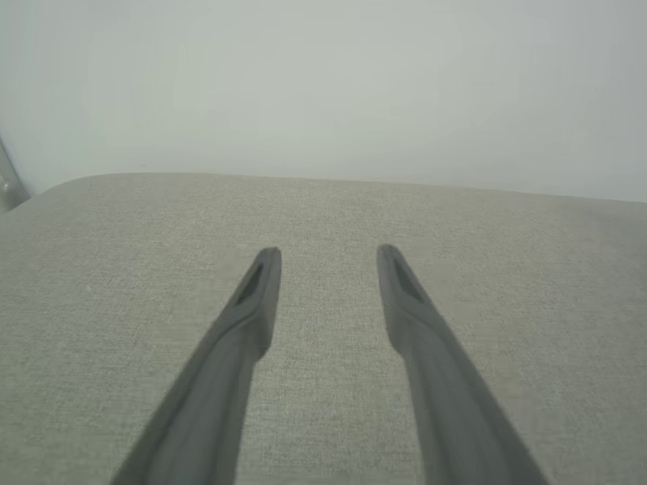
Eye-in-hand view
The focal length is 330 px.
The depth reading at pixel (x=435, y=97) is 23.0 inches.
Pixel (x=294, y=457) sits 7.2 inches from the camera.
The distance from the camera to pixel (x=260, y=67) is 22.5 inches.
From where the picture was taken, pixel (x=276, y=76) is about 22.8 inches away.
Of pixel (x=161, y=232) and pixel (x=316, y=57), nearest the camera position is pixel (x=161, y=232).
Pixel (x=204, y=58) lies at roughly 22.4 inches from the camera.
